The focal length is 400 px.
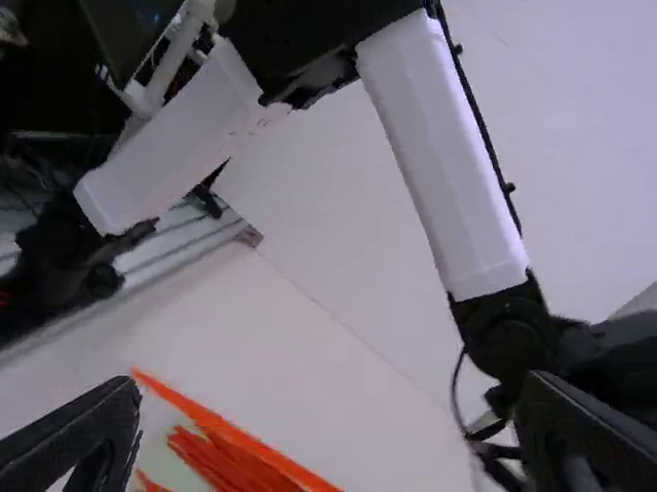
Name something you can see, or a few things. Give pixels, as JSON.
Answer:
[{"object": "red ties", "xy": [221, 455]}]

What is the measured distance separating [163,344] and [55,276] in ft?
0.598

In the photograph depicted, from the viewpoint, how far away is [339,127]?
30.53 inches

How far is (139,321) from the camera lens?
53.3 cm

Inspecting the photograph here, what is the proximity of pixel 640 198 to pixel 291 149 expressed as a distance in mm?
638

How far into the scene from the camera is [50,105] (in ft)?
4.662

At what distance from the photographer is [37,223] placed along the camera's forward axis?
0.370 m

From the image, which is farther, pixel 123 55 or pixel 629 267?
pixel 123 55

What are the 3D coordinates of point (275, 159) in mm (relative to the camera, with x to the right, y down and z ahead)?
(-110, -186, 821)

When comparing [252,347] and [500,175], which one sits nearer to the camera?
[500,175]

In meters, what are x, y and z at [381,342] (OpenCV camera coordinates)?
(0.112, 0.200, 0.876)

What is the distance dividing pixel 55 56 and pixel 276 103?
144.1cm

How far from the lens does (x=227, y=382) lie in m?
0.553

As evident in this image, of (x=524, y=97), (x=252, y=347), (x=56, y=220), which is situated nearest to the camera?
(x=56, y=220)

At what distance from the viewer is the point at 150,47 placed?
74.9 cm

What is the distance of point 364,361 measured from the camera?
82.8cm

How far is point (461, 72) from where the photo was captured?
10.01 inches

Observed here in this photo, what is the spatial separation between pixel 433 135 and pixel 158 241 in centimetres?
50.9
